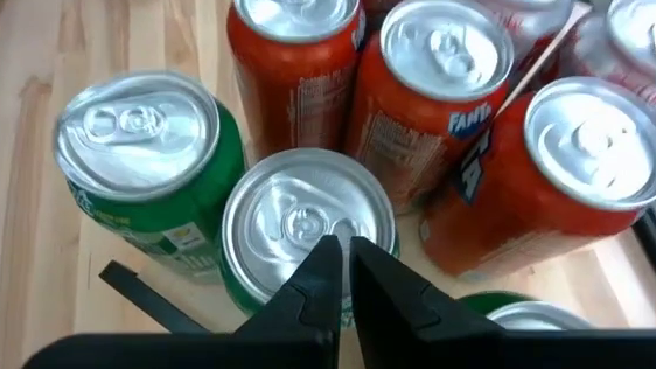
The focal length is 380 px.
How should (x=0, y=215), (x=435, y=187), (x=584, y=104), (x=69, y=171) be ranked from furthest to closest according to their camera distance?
(x=0, y=215)
(x=435, y=187)
(x=584, y=104)
(x=69, y=171)

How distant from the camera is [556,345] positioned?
1.42 inches

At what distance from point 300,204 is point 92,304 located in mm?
333

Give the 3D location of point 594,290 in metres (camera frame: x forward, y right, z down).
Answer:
(0.387, 0.270, 0.107)

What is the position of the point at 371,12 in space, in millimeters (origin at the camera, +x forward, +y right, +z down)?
(195, 22, -88)

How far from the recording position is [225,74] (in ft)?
1.547

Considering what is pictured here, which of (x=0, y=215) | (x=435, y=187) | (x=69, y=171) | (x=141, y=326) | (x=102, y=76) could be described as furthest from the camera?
(x=102, y=76)

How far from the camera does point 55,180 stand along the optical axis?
40.1 centimetres

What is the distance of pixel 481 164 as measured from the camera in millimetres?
161

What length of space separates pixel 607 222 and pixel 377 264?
0.341ft

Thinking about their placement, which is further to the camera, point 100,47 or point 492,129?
point 100,47

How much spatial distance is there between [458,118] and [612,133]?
56mm

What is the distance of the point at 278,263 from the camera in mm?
117

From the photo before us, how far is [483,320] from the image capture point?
2.47 inches

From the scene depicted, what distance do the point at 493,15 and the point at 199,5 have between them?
1.503ft

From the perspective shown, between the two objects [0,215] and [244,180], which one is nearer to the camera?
[244,180]

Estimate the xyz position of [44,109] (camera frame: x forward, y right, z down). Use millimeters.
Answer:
(436, -334, -89)

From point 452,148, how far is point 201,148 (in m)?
0.105

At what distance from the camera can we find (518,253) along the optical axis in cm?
17.3

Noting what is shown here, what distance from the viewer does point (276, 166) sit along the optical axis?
130 mm

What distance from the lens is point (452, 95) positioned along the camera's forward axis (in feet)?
0.475

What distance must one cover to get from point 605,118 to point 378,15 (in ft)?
0.369

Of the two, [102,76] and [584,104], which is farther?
[102,76]
